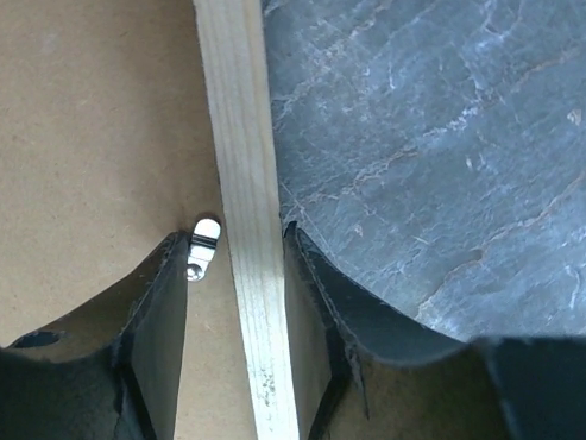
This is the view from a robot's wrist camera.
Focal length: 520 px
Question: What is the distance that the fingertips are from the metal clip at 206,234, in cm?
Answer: 1.5 cm

